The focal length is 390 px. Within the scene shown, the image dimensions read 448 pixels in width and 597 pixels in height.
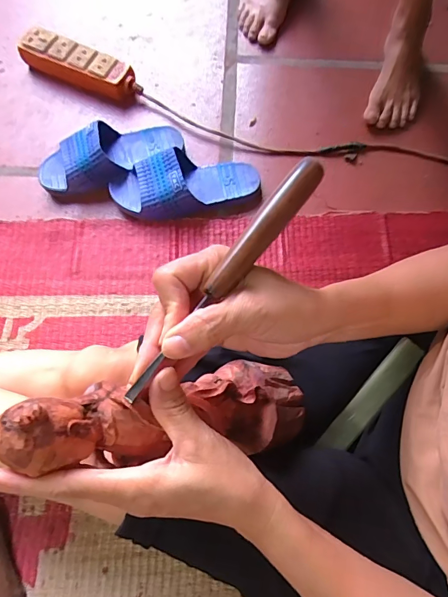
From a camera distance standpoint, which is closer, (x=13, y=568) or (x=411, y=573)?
(x=411, y=573)

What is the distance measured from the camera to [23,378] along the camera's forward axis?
1.515 ft

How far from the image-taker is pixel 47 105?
2.441 feet

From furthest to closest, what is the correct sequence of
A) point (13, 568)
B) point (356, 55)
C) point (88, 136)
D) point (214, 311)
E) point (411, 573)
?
point (356, 55) → point (88, 136) → point (13, 568) → point (411, 573) → point (214, 311)

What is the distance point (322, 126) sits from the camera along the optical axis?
2.403ft

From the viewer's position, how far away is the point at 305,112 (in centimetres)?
74.1

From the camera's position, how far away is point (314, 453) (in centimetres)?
37.2

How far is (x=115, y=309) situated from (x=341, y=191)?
1.310 feet

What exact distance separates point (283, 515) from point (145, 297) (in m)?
0.415

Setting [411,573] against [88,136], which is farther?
[88,136]

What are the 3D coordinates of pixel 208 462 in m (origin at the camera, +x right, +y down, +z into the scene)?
(-0.008, 0.103, 0.228)

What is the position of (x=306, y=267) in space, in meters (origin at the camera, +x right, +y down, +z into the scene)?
(0.130, -0.038, 0.605)

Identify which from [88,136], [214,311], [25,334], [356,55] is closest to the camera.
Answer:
[214,311]

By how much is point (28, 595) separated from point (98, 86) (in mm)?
749

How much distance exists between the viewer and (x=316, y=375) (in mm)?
398

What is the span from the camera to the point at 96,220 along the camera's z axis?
65.0 centimetres

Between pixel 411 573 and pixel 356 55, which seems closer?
pixel 411 573

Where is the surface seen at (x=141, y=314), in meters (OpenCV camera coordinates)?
(-0.114, 0.032, 0.584)

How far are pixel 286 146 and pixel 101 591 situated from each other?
0.697m

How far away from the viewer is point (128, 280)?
1.996 feet

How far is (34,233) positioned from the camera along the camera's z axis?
646mm

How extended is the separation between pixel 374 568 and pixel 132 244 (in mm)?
525

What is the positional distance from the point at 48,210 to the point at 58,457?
525mm
